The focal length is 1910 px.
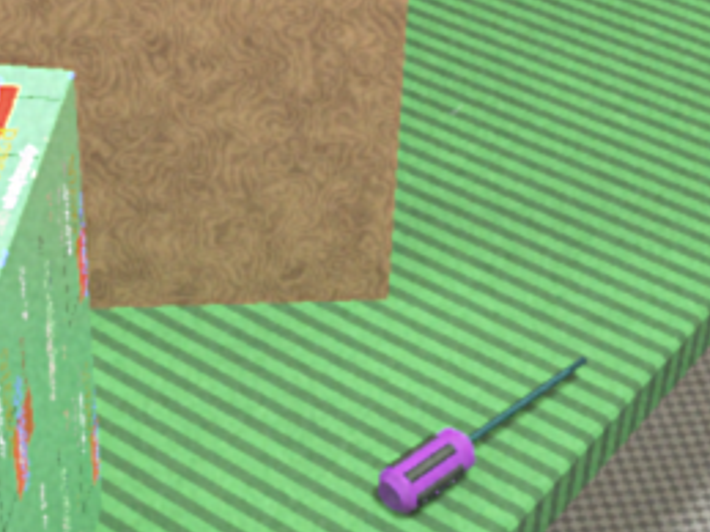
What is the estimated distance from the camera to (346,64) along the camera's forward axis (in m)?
0.759

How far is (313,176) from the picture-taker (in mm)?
794

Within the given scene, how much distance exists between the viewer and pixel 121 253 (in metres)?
0.812

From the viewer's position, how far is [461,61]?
0.984m

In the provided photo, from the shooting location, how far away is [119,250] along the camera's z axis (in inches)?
31.91

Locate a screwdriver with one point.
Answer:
(445, 456)
